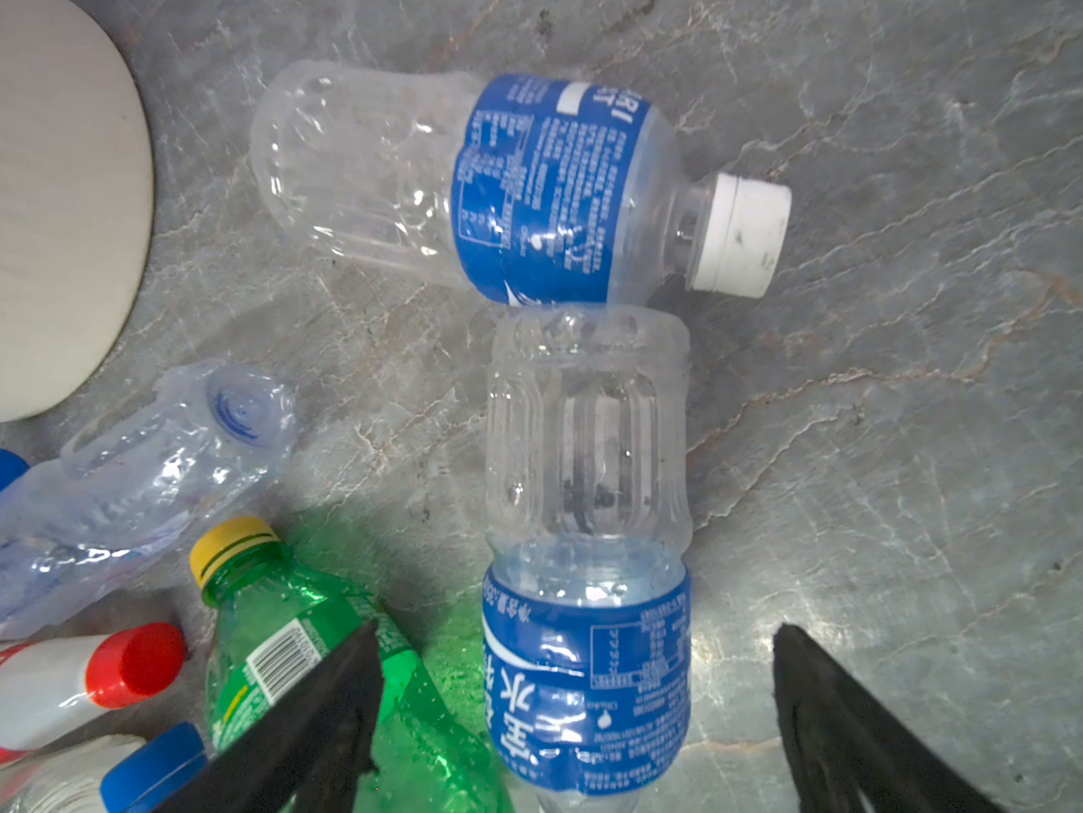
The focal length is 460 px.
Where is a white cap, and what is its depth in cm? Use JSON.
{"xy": [751, 204], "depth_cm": 12.1}
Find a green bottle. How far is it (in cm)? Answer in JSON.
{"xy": [291, 611], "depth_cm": 16.2}
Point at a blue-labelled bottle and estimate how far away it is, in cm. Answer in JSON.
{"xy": [516, 184], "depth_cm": 11.9}
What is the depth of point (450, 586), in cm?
19.3
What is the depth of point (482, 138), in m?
0.122
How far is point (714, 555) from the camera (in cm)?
16.8
